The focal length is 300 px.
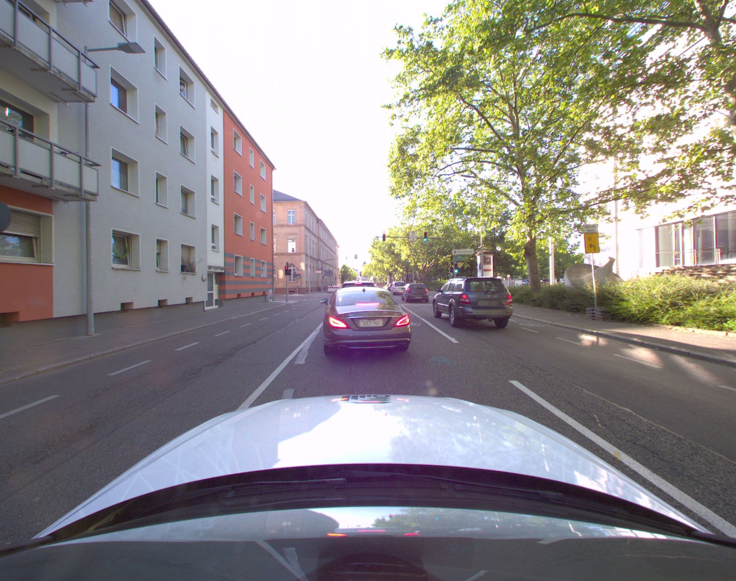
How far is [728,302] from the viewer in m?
7.94

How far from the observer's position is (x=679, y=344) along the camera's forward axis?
7.09m

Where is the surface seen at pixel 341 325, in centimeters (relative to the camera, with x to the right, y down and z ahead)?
(-53, 65, 583)

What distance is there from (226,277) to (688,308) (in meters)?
20.0

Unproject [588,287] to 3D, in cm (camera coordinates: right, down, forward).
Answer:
(864, -12, 1209)

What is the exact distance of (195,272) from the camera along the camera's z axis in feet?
48.8

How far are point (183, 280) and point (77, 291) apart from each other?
5.18 m

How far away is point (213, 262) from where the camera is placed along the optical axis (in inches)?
660

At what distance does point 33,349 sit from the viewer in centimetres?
724

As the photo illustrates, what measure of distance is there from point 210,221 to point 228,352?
1202 cm

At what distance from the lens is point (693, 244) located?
20564 millimetres

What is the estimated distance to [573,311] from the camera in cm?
1314

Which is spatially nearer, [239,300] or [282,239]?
[239,300]

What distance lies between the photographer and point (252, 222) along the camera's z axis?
22589 mm

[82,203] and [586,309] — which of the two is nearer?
[82,203]

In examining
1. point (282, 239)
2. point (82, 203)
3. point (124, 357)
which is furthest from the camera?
point (282, 239)

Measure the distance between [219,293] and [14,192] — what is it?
1134 centimetres

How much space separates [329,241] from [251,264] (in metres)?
50.5

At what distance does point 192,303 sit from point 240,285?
17.9 feet

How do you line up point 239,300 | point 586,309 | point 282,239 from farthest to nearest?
point 282,239 > point 239,300 > point 586,309

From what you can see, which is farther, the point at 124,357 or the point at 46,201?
the point at 46,201

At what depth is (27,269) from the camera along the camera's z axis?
24.2 ft

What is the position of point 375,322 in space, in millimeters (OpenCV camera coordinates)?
(131, 615, 5929)
